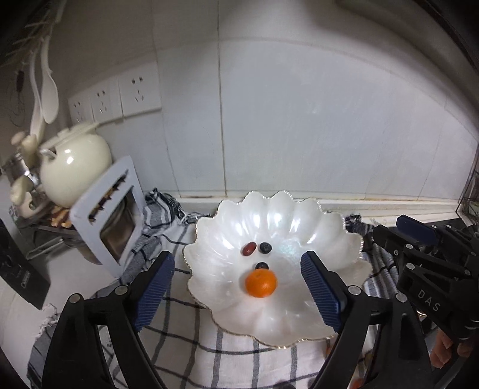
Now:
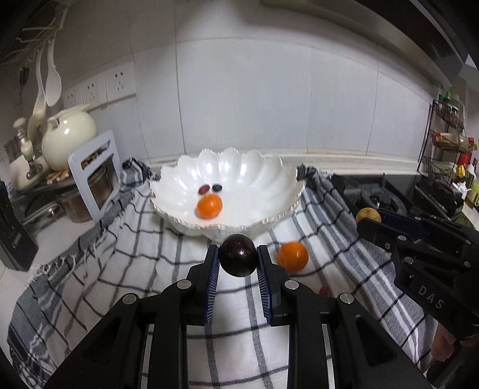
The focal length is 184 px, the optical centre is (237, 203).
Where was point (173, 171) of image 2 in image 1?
[212, 224]
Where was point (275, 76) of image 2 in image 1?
[349, 105]
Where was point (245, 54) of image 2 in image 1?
[316, 70]
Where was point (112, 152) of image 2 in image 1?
[131, 184]
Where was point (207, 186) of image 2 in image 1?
[253, 244]
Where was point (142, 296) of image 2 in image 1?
[179, 381]
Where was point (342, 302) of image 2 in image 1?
on the gripper
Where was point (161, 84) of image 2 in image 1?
[196, 98]
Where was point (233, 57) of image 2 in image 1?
[300, 70]
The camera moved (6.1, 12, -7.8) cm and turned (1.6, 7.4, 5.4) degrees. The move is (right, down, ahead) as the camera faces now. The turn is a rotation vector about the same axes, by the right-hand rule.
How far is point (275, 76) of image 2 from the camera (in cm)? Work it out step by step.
Match in image 1: (349, 105)
Lens distortion: too large to triangulate
Depth ≈ 36.5 cm
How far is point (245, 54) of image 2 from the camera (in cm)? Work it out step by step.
Match in image 1: (316, 70)
Lens distortion: too large to triangulate
Depth ≈ 32.7 cm
